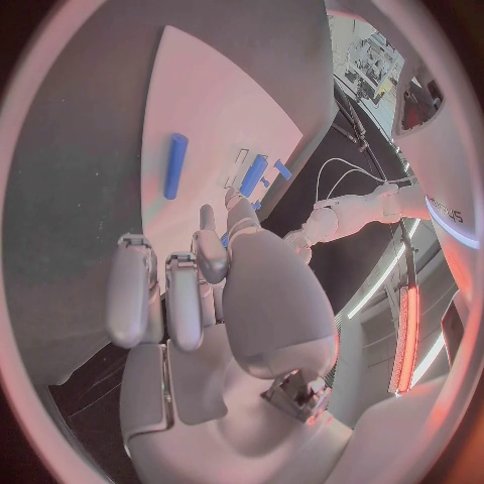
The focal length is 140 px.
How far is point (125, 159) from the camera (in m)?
0.078
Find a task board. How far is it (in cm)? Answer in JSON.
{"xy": [212, 112], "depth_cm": 10.3}
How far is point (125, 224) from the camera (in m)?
0.117
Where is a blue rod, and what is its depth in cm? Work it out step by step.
Position in the image: (176, 166)
Edges: (170, 199), (180, 134)
Size in pixels = √((180 − 170)² + (199 − 134)²) = 66 px
True size ≈ 5.0 cm
Distance from the camera = focal length × true size ÷ size in pixels = 140 × 5.0 ÷ 66 = 10.6 cm
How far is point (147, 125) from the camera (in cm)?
7.2
